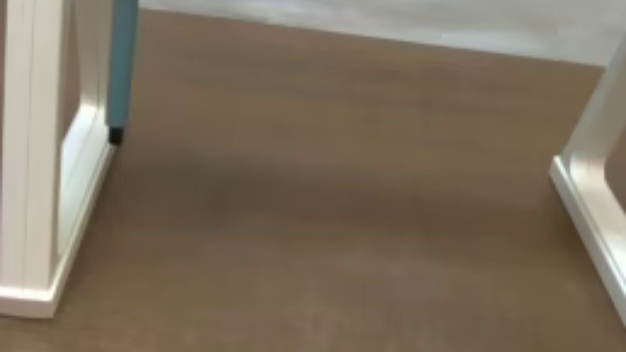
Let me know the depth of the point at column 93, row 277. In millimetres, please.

The z-distance from the camera to the point at column 93, row 277 is 355 mm.

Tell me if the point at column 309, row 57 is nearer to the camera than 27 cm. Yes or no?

No

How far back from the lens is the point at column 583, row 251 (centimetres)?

The range from the camera to the point at column 583, row 251 is 42.6 cm.

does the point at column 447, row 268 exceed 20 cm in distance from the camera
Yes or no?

Yes

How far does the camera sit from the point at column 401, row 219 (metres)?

Seen from the camera, the point at column 401, row 219 lies at a depth of 0.427 m.

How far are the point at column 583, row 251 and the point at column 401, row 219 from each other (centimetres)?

The distance separating the point at column 583, row 251 and the point at column 401, row 219 is roughly 9.7 cm.

